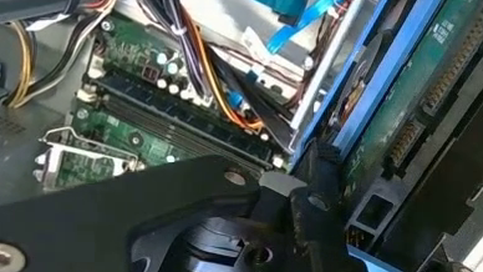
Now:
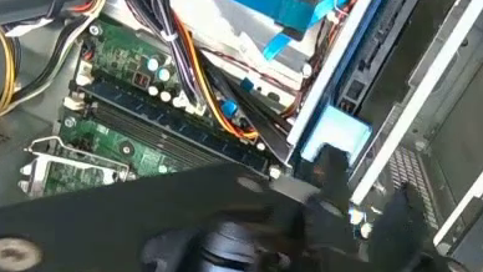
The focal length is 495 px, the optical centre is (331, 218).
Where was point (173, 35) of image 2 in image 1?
[182, 29]
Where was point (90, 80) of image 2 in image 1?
[102, 73]
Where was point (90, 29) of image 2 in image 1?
[102, 24]
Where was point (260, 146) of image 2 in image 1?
[264, 136]
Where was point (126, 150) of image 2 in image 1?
[135, 140]
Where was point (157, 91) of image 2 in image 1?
[165, 84]
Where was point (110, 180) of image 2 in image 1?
[120, 170]
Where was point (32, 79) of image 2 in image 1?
[46, 73]
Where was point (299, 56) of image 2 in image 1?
[301, 51]
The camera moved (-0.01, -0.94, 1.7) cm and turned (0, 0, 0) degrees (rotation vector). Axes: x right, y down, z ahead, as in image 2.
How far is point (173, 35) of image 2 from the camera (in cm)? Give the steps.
In image 1: (182, 29)
Lens distortion: small
Corrected for the turn = (182, 29) rotated by (0, 0, 0) degrees = (182, 29)
Parallax in x = 182 - 173 = 9 px, too small to triangulate
Depth ≈ 27.3 cm
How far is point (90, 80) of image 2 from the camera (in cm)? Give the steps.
In image 1: (102, 73)
Lens distortion: small
Corrected for the turn = (102, 73) rotated by (0, 0, 0) degrees = (102, 73)
Parallax in x = 102 - 90 = 12 px
Pixels from centre = 102 - 331 = -229 px
Depth = (focal length * move right - pixels from centre * move ahead) / parallax = (495 * (-0.01) - (-229) * 1.7) / 12 = (-4.95 - (-389.3)) / 12 = 384.35 / 12 = 32.0 cm
